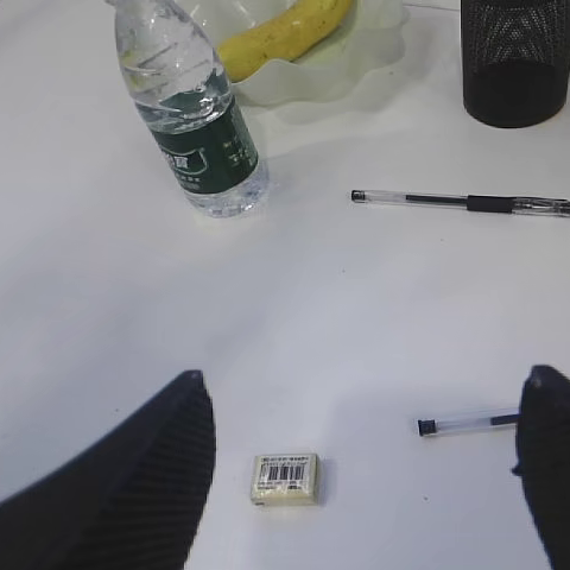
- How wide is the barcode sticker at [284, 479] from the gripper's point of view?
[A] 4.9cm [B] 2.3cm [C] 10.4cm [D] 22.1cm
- B
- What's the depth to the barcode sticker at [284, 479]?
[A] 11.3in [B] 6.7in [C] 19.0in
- A
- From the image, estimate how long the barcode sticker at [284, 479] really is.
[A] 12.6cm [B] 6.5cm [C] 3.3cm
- C
